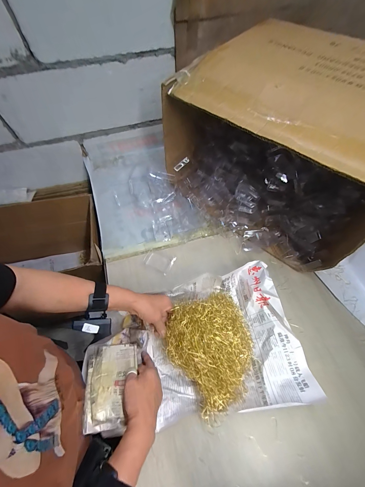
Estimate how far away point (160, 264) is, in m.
0.645
